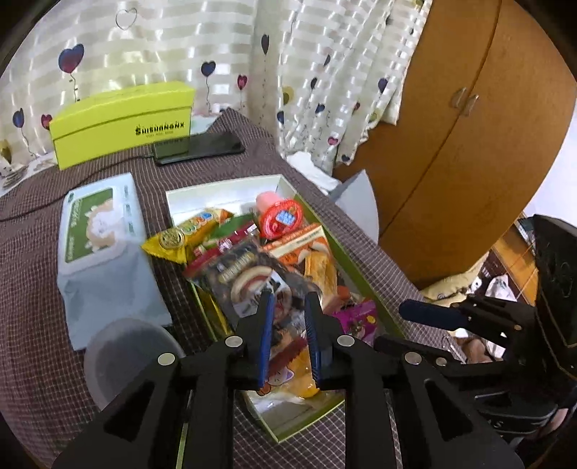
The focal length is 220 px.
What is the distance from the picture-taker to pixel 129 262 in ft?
0.409

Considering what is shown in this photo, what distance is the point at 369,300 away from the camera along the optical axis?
0.600 ft

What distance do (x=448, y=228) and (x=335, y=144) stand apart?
572mm

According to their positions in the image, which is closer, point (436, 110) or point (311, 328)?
point (311, 328)

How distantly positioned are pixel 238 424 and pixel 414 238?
931 mm

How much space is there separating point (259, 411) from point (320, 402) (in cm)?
4.9

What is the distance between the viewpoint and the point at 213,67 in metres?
0.403

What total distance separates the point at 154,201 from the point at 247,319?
0.731ft

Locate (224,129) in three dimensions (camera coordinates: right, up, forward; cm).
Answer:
(-12.4, 22.4, 38.9)

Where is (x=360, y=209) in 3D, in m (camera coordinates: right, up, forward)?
(0.262, 0.116, 0.750)

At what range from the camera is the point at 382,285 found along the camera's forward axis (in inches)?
9.72

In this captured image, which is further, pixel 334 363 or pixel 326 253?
pixel 326 253

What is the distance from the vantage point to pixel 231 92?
498mm

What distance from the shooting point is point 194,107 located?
0.466m

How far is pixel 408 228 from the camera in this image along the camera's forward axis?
0.841 m

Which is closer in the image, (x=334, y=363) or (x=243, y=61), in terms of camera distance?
(x=334, y=363)

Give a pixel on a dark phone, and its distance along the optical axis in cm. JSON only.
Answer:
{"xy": [198, 147], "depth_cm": 33.4}

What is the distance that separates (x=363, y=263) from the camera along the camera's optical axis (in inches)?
10.05
